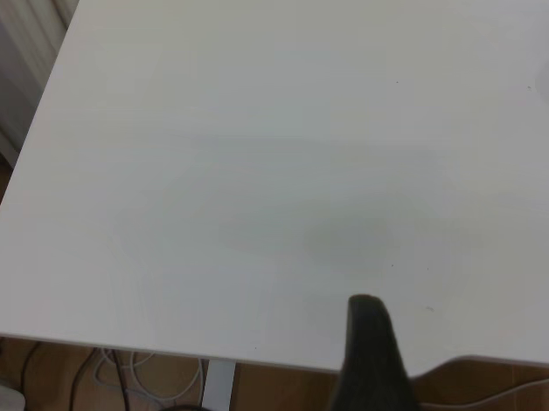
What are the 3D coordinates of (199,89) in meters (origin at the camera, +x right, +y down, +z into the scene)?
(-0.084, -0.130, 0.603)

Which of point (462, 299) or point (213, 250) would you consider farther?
point (213, 250)

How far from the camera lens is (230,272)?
0.50 metres

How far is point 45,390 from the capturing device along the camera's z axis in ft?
4.62

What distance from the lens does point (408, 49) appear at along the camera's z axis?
61.3 cm

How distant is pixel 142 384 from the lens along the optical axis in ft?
4.62

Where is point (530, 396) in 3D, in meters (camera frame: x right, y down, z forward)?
(0.620, 0.466, 1.300)

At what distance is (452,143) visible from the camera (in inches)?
21.74

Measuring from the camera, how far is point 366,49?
0.62 m

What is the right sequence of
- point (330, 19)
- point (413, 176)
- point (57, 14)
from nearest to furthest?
1. point (413, 176)
2. point (330, 19)
3. point (57, 14)

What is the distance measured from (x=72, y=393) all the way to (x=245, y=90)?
44.29 inches

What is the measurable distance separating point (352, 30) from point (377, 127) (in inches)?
5.49

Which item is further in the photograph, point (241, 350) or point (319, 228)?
point (319, 228)

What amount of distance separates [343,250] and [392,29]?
0.940 feet

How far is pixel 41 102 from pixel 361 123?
1.165 feet

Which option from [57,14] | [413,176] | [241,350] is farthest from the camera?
[57,14]

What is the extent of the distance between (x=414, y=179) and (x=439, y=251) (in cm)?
8.0

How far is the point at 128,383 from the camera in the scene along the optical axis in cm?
141.0

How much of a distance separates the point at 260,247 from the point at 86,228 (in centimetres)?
17.4

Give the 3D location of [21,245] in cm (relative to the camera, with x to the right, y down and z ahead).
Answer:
(-24.4, 3.9, 52.5)

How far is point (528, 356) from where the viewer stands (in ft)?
1.48

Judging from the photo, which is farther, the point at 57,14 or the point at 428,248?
the point at 57,14

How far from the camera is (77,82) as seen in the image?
61.7 centimetres
